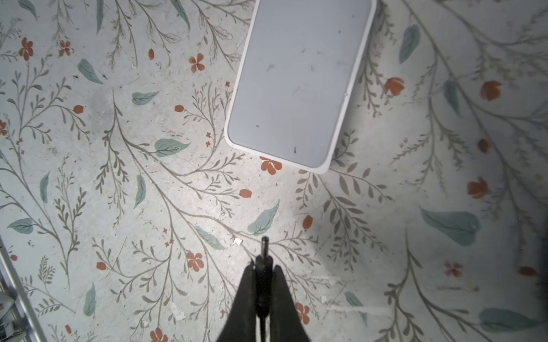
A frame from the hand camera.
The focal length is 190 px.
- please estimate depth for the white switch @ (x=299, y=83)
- 117 mm
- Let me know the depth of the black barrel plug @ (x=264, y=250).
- 90 mm
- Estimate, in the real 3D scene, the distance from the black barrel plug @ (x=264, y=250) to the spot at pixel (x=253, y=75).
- 97 mm
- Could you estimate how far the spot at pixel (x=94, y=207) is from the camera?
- 171 mm
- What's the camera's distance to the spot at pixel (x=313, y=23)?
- 115 mm
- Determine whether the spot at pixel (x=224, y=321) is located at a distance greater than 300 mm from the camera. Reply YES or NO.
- NO
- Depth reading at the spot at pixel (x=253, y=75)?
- 122 mm
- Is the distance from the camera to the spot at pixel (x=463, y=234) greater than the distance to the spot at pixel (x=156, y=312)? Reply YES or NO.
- NO
